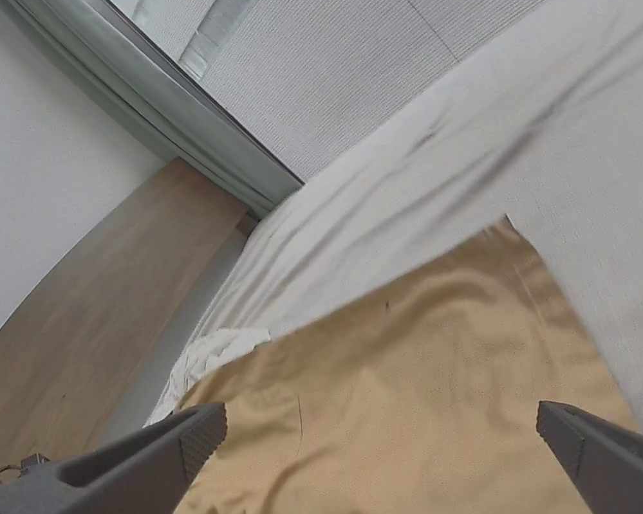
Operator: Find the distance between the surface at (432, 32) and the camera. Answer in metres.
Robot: 0.886 metres.
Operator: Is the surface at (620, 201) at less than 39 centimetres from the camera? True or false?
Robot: True.
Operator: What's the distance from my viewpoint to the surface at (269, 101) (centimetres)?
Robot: 122.8 centimetres.
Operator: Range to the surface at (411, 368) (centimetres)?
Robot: 24.4 centimetres.
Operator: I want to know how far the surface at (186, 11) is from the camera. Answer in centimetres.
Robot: 107.4 centimetres.
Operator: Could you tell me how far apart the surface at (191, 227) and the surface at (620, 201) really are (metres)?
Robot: 1.301 metres.
